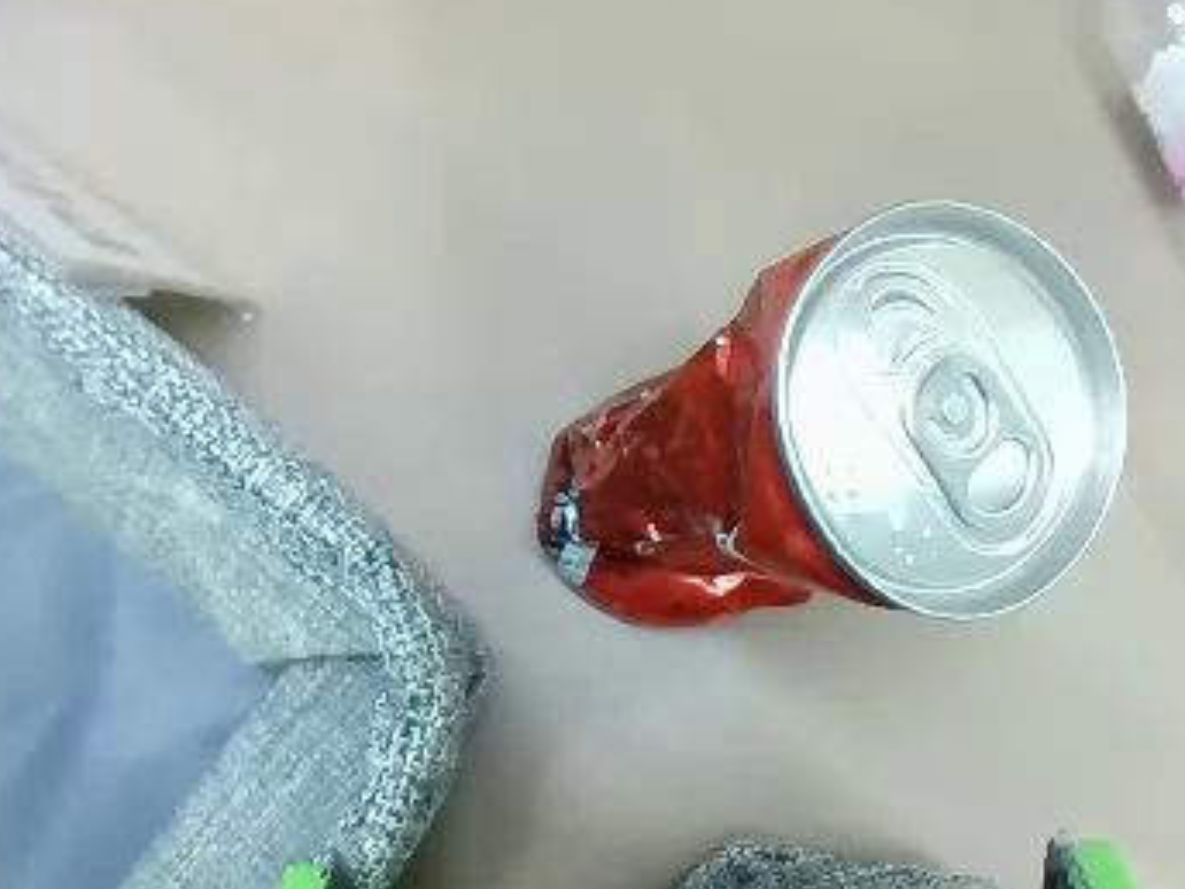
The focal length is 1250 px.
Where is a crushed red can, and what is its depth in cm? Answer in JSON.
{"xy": [900, 425], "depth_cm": 14.7}
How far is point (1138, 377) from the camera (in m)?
0.284
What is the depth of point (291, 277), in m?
0.259
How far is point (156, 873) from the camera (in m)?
0.228
